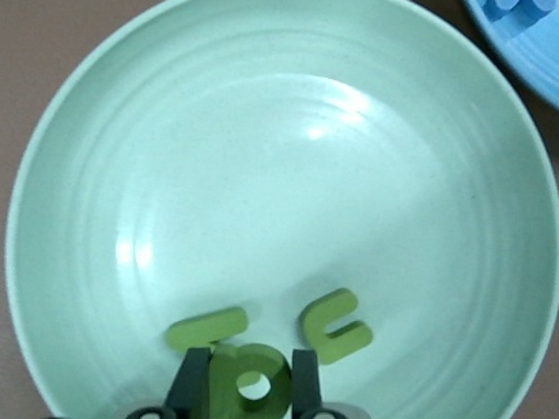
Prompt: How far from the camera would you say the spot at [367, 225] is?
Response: Roughly 0.211 m.

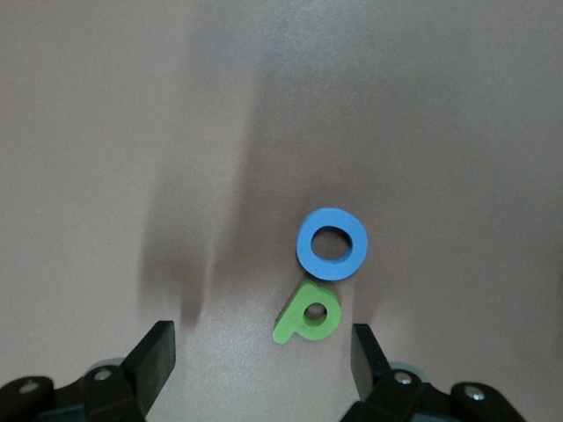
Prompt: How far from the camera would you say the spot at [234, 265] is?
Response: Roughly 0.163 m.

